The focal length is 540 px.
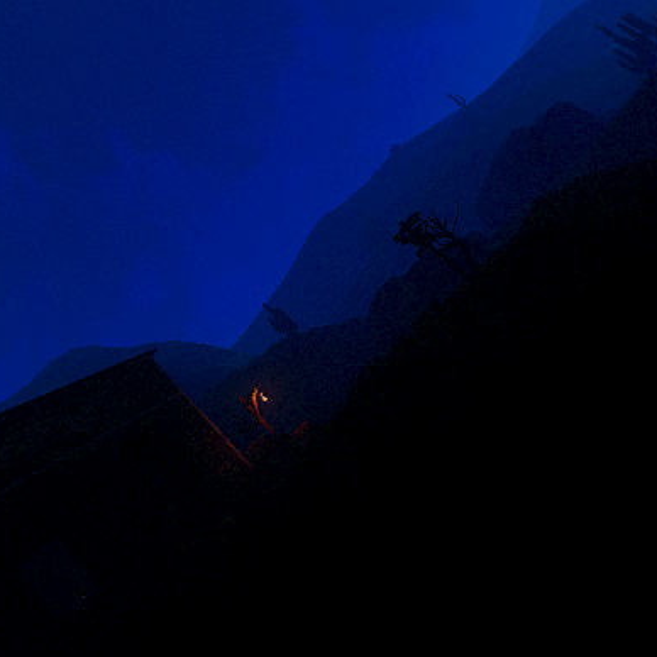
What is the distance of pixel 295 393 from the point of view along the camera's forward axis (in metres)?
37.5

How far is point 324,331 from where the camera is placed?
45.1 metres

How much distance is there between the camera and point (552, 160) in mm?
38384

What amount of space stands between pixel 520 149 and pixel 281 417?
1161 inches

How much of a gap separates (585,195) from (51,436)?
60.1 ft

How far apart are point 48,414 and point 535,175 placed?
39708 millimetres

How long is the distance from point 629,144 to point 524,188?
1323 centimetres

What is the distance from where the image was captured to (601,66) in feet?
211

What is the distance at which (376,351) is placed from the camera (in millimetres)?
37590

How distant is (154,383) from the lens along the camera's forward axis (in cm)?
2082

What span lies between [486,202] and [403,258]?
22.6m

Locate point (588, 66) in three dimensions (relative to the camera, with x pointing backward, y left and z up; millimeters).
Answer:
(-66249, -31281, 31905)

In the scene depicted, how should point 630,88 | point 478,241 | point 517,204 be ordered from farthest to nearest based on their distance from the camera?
point 630,88
point 517,204
point 478,241

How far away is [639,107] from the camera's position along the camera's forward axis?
108 feet

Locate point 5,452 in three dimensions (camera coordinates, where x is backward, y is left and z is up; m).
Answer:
(-15.27, 9.37, -3.59)

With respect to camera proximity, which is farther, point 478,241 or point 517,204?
point 517,204

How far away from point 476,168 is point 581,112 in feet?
75.9

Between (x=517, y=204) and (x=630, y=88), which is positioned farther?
(x=630, y=88)

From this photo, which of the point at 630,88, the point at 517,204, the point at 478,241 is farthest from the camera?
the point at 630,88

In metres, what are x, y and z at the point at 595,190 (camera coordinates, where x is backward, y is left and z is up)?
(-17.53, -8.26, 4.38)

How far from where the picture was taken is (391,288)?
37.2m

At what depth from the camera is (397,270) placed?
71.2m
